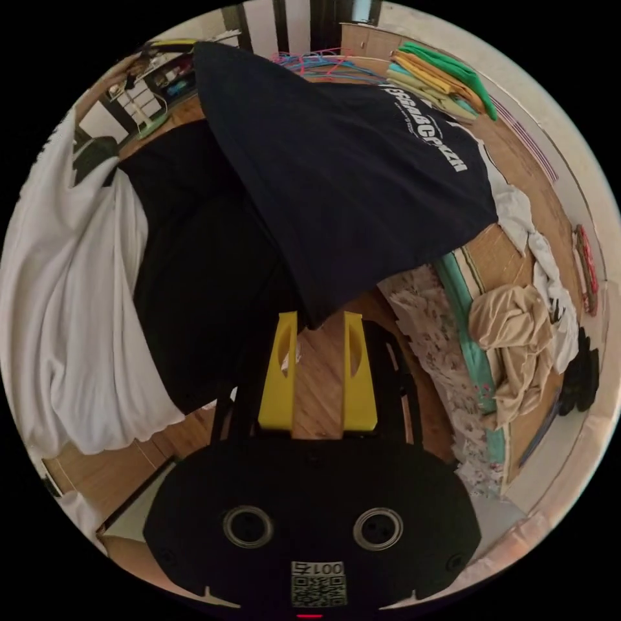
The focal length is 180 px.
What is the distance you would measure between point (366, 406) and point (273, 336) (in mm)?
58

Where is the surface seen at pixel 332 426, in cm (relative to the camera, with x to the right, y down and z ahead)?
(9.0, 50.7, 75.1)

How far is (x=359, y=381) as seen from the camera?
0.239ft

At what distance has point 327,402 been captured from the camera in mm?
753

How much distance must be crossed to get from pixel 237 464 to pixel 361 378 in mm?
58

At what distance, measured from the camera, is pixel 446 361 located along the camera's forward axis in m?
0.377

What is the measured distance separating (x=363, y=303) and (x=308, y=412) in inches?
21.35

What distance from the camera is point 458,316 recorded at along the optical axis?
0.900 feet

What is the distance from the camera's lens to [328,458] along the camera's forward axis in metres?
0.044

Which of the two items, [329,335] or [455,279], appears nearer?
[455,279]

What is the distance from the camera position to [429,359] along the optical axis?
44.4cm

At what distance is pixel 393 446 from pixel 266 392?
5.1 cm

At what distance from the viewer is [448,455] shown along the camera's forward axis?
75.3 cm

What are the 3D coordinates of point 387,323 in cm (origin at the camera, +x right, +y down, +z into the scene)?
(32.8, 2.6, 76.2)

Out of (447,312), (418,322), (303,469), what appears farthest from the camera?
(418,322)

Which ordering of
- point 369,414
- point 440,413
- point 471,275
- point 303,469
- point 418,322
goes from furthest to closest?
point 440,413, point 418,322, point 471,275, point 369,414, point 303,469

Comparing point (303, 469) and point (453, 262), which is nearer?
point (303, 469)

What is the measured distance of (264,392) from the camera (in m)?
0.069

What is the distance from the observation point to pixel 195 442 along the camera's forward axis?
0.762m

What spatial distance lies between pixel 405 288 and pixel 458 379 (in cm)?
27.8

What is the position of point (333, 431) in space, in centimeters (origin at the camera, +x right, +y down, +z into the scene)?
(9.7, 53.8, 75.1)

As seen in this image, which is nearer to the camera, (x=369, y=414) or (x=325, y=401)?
(x=369, y=414)

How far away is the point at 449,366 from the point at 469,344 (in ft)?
0.412
